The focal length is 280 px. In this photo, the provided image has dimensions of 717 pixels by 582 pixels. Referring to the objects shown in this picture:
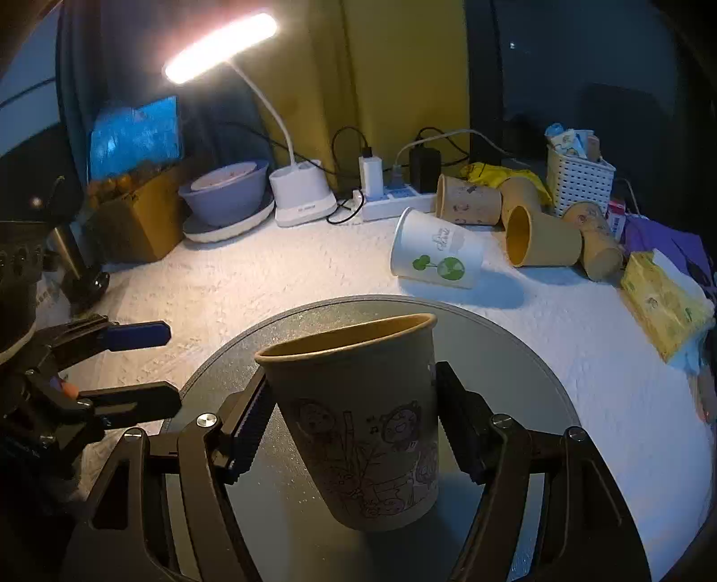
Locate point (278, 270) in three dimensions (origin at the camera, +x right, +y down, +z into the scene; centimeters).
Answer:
(-9.4, -2.7, 32.9)

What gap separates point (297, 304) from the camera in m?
0.276

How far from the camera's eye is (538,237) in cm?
23.4

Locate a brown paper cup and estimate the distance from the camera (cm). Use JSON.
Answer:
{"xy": [358, 416], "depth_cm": 7.4}

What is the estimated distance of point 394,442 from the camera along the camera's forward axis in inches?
3.03

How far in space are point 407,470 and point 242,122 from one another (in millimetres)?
536

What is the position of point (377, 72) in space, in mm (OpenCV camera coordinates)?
(33, -328, 314)

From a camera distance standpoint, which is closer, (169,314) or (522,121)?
(169,314)

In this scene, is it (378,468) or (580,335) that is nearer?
(378,468)

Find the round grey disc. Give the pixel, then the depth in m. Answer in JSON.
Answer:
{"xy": [529, 366], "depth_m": 0.179}

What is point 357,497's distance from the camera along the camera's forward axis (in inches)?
3.11

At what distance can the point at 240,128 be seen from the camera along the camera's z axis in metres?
0.412

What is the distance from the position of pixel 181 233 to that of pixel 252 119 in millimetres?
243

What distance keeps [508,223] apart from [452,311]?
5.98 inches

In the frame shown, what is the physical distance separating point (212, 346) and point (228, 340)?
19mm

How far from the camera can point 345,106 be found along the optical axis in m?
0.374

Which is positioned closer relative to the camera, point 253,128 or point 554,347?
point 554,347

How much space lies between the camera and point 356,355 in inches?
2.84

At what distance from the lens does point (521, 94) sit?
343mm
